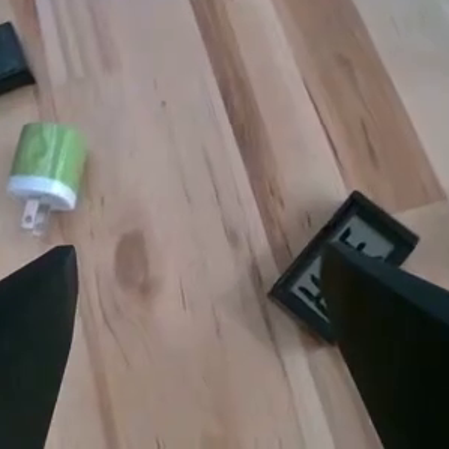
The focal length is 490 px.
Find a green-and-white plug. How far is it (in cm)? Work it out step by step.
Position in the image: (45, 167)
Endpoints: (34, 230), (58, 123)
Size in the image = √((58 - 34)² + (230 - 123)²) = 110 px
True size ≈ 5.2 cm
Distance = focal length · true size / size in the image = 490 · 5.2 / 110 = 23.2 cm
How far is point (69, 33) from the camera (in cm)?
28.2
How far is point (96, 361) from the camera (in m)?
0.221
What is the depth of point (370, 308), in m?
0.086
